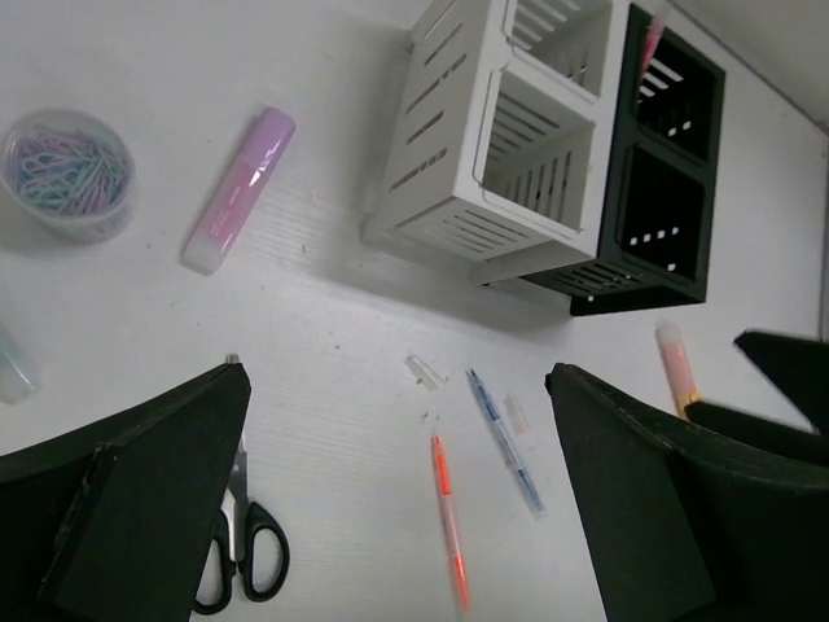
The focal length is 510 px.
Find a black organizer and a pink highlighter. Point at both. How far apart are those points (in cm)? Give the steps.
Black organizer: at (657, 217), depth ≈ 39.5 cm
Pink highlighter: at (223, 220), depth ≈ 32.4 cm
Gap in the image plane ≈ 31.3 cm
Depth gap = 39.5 - 32.4 = 7.1 cm
Distance = √(gap in the image plane² + depth gap²) = √(31.3² + 7.1²) = 32.1 cm
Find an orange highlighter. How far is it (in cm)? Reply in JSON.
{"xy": [438, 456], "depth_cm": 39.1}
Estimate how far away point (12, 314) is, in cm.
27.9
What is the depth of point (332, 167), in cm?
37.3
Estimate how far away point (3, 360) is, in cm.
26.5
